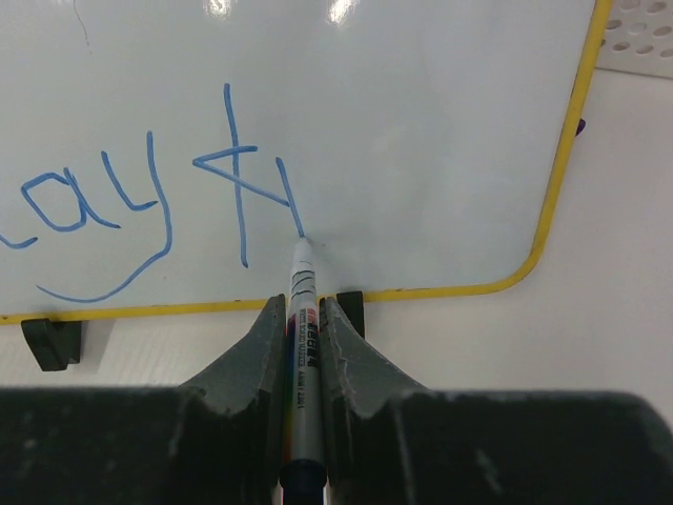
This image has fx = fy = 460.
From the viewpoint of this shot, is the point at (190, 181) under 8 cm away? (Y/N) N
What's the camera's distance to the point at (248, 217)? ~20.6 cm
Let me check the distance from the point at (203, 228) to the point at (519, 148). ~14.4 cm
From the camera's point of view, is the point at (85, 321) more than 30 cm away? (Y/N) N
What's the distance from my viewpoint to the point at (115, 140)? ~18.0 cm
